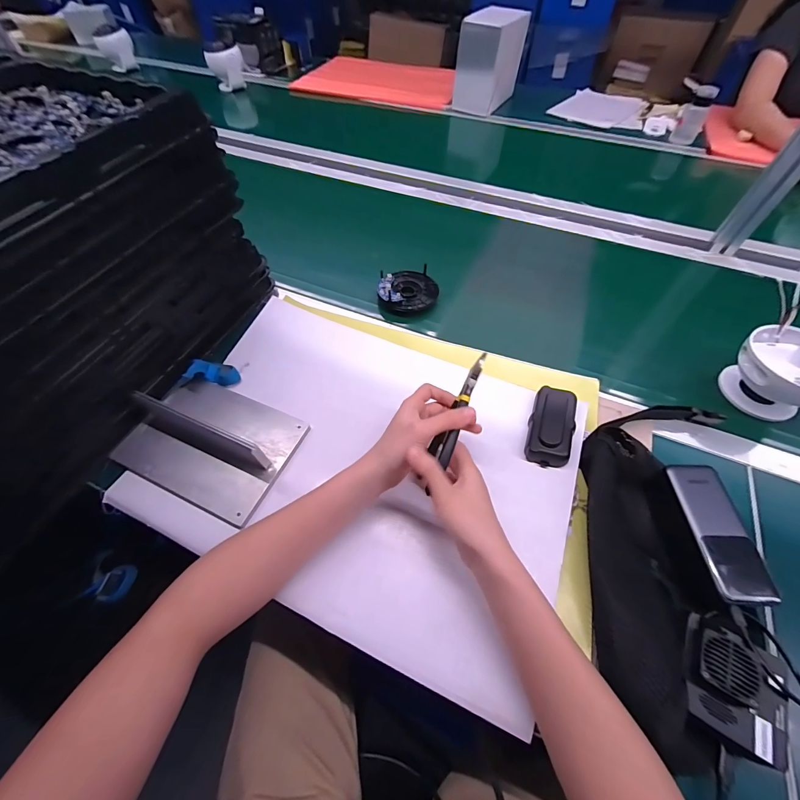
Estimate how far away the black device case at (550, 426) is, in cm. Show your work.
Opposite edges: (558, 389), (543, 467)
Real size ≈ 10.0 cm
Size in pixels = sqrt((558 - 543)^2 + (467 - 389)^2) = 79 px
Focal length ≈ 340 px
Distance = focal length * real size / size in pixels = 340 * 10.0 / 79 = 43.0 cm
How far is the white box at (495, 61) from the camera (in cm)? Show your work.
Opposite edges: (497, 6), (479, 116)
Real size ≈ 33.3 cm
Size in pixels = sqrt((497 - 479)^2 + (116 - 6)^2) = 111 px
Distance = focal length * real size / size in pixels = 340 * 33.3 / 111 = 102.0 cm
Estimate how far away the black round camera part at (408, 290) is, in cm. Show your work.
Opposite edges: (377, 290), (439, 290)
Real size ≈ 10.7 cm
Size in pixels = 439 - 377 = 62 px
Distance = focal length * real size / size in pixels = 340 * 10.7 / 62 = 58.7 cm
